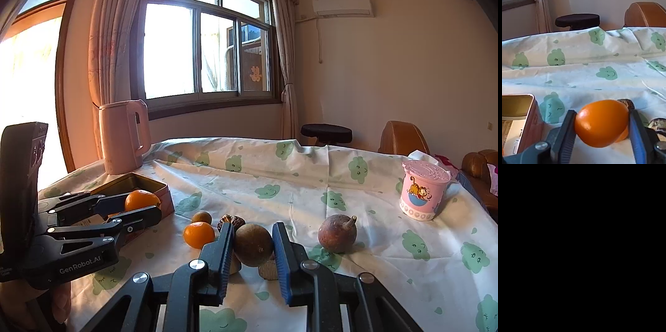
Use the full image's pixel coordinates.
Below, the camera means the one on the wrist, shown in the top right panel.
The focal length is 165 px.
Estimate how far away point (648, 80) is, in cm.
31.8
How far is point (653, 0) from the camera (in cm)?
223.8
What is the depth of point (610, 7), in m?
2.34
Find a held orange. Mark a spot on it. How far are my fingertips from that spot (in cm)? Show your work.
Where the fingertips would meet: at (601, 116), depth ≈ 13.1 cm
Held orange: at (601, 121), depth ≈ 10.0 cm
Forward = object depth - fingertip depth = 10.0 - 13.1 = -3.1 cm
Right of the fingertips ≈ 0.0 cm
Down from the fingertips ≈ -0.5 cm
Straight-line distance = √(forward² + right² + down²) = √((-3.1)² + 0.0² + (-0.5)²) = 3.1 cm
